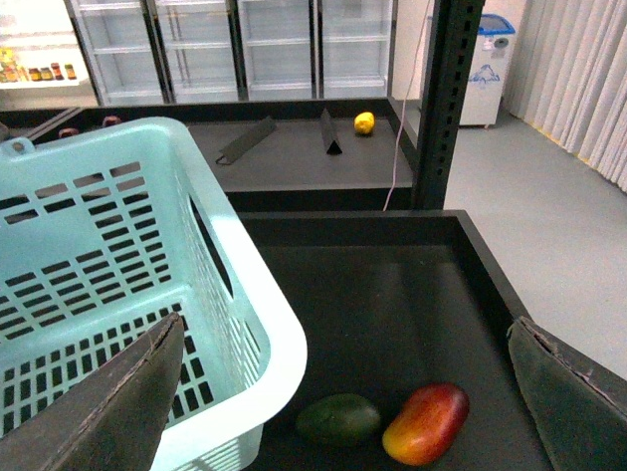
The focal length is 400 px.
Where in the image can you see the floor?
(552, 227)

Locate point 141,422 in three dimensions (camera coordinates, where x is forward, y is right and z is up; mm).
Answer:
(79, -35, -38)

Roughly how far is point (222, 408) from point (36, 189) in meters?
0.272

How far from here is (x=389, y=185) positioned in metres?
0.887

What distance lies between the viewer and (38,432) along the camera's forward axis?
0.061 m

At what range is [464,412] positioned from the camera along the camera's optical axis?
1.536ft

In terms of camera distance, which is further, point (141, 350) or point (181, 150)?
point (181, 150)

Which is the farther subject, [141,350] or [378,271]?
[378,271]

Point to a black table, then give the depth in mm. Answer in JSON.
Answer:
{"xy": [392, 315], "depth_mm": 663}

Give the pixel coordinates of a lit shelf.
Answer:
[45,84]

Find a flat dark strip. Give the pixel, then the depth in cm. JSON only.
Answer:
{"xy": [244, 142], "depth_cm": 131.2}

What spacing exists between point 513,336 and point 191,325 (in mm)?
376

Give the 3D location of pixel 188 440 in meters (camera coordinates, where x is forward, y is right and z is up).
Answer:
(0.165, -0.053, -0.087)

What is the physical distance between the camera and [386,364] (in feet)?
1.884

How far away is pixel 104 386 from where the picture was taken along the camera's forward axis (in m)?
0.071

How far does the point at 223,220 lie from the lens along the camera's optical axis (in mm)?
264

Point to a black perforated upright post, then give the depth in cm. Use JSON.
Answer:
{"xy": [448, 97], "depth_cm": 69.8}

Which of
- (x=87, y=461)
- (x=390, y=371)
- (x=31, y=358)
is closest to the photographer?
(x=87, y=461)

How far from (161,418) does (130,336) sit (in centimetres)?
36.8

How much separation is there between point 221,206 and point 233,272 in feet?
0.193

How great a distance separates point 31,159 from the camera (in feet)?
1.049

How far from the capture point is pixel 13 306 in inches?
14.56
